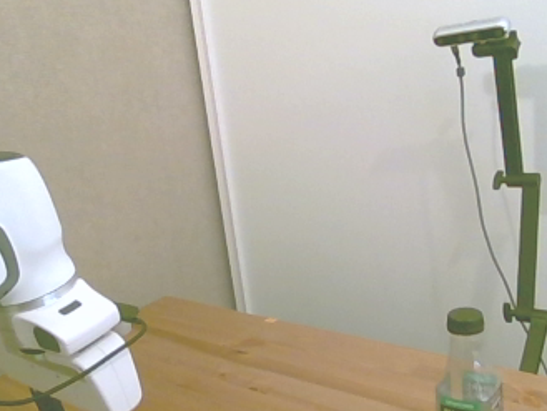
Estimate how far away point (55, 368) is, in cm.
63.6
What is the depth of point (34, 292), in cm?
59.1
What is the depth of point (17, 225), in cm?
57.0
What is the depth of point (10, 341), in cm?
61.2
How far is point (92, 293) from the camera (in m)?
0.626
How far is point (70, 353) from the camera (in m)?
0.574
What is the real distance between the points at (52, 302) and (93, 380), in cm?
8.2
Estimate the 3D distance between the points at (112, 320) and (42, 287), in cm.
7.0
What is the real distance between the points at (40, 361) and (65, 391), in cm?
4.2
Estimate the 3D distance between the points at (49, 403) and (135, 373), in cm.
15.2
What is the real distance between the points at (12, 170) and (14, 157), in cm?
1.4
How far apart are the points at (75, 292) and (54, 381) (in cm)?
10.2
